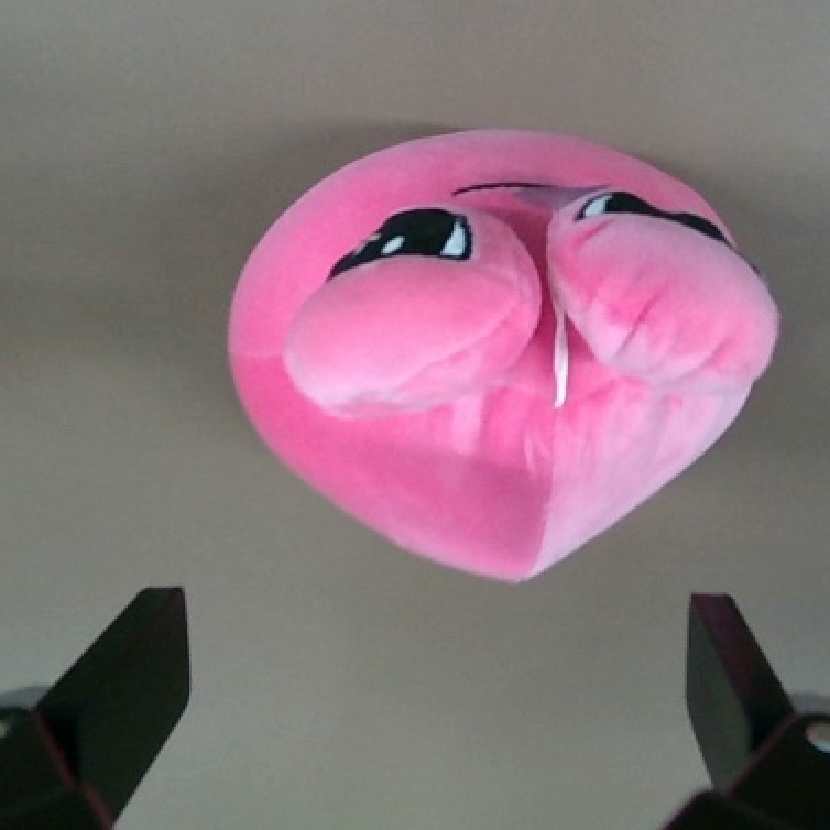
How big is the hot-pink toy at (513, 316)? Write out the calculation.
Real span ≈ 17.1 cm
Edge pixels: (307, 478), (681, 185)
Apparent span = √((681 − 307)² + (478 − 185)²) = 475 px
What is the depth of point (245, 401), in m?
0.28
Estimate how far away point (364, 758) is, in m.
0.46
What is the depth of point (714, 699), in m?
0.13
